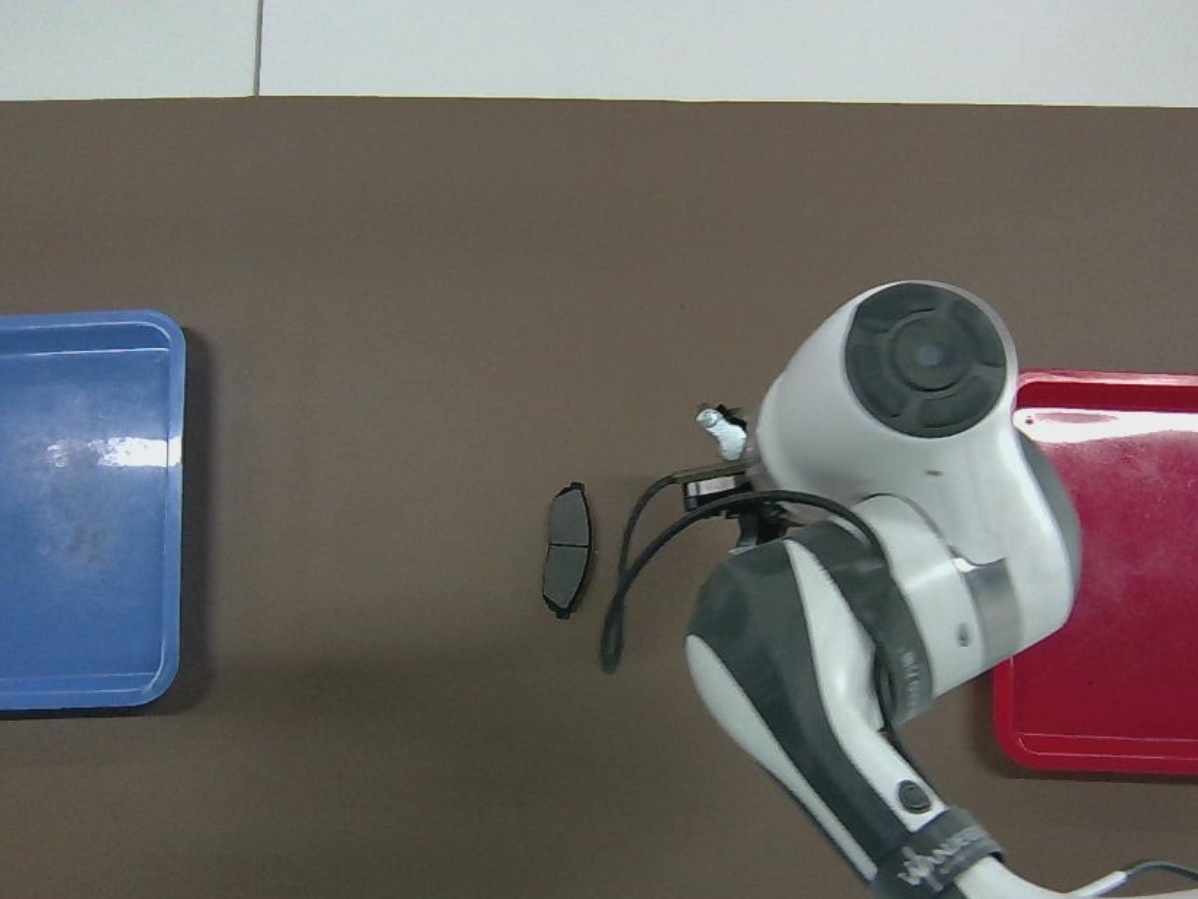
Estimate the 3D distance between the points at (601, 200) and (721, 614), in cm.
57.0
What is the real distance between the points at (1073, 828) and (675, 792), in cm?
33.6
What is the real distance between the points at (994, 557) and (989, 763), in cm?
47.2
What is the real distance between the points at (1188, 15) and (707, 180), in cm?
47.4
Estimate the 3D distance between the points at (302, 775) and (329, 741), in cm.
3.4
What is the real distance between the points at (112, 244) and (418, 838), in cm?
58.9
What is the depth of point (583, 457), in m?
0.864
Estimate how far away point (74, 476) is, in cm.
85.2
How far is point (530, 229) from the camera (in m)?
0.885
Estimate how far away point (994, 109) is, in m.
0.897
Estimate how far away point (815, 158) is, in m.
0.890
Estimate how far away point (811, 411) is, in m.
0.432
